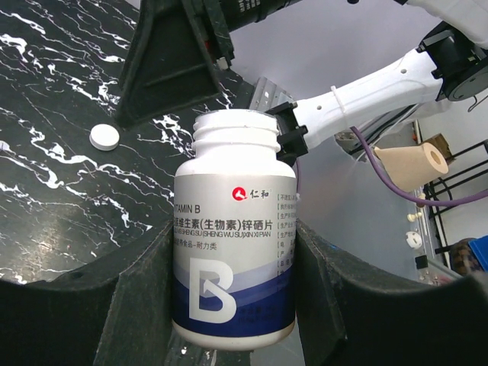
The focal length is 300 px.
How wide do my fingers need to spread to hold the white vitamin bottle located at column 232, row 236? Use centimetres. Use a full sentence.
The width across the white vitamin bottle located at column 232, row 236 works out to 4.7 centimetres.

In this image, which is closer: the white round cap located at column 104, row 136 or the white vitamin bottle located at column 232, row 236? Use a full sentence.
In the comparison between the white round cap located at column 104, row 136 and the white vitamin bottle located at column 232, row 236, the closer to the camera is the white vitamin bottle.

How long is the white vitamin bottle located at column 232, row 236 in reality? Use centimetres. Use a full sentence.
In real life, the white vitamin bottle located at column 232, row 236 is about 8.4 centimetres long.

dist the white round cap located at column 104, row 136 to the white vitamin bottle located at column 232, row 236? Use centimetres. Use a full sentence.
A string stretched from the white round cap located at column 104, row 136 to the white vitamin bottle located at column 232, row 236 would measure 39.8 centimetres.

